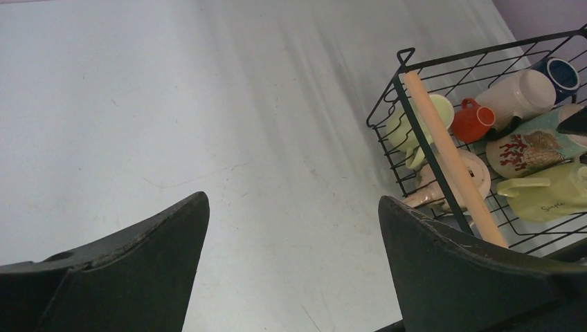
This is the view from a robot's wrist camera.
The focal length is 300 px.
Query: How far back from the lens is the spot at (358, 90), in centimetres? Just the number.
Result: 58.9
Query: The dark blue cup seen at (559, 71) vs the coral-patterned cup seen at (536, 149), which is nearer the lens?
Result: coral-patterned cup
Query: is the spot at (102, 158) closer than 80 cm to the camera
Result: yes
